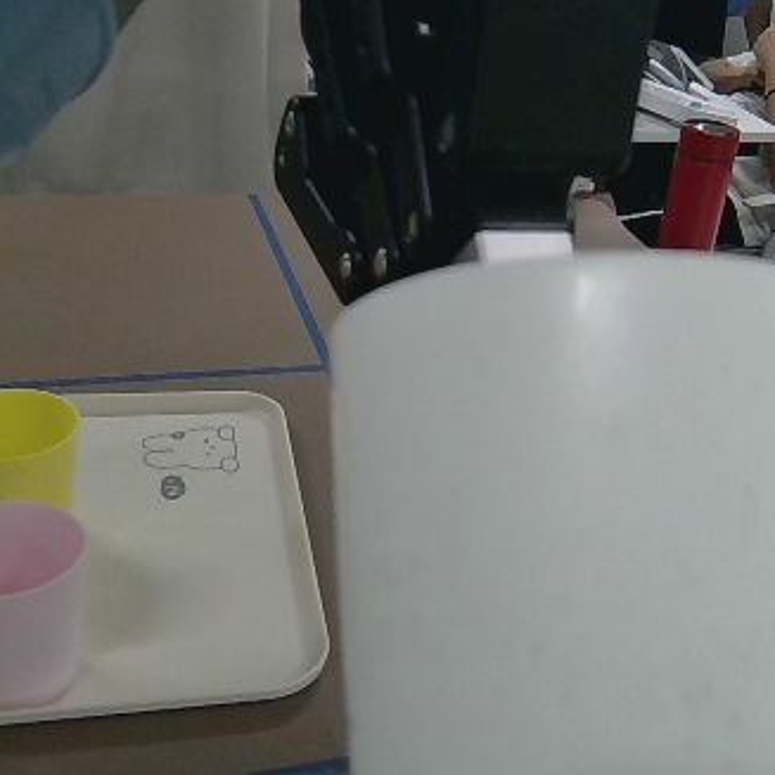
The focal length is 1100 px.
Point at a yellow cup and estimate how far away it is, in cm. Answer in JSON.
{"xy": [8, 444], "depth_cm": 64.6}
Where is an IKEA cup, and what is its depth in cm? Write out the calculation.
Pixel: (3, 565)
Endpoints: (1, 503), (1, 707)
Size in pixels = 707 - 503 = 204 px
Physical size ~ 10.0 cm
Depth = focal length * physical size / size in pixels = 1100 * 10.0 / 204 = 53.9 cm
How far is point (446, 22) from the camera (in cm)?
16.7
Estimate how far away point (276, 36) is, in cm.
167.1
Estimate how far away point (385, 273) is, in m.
0.198
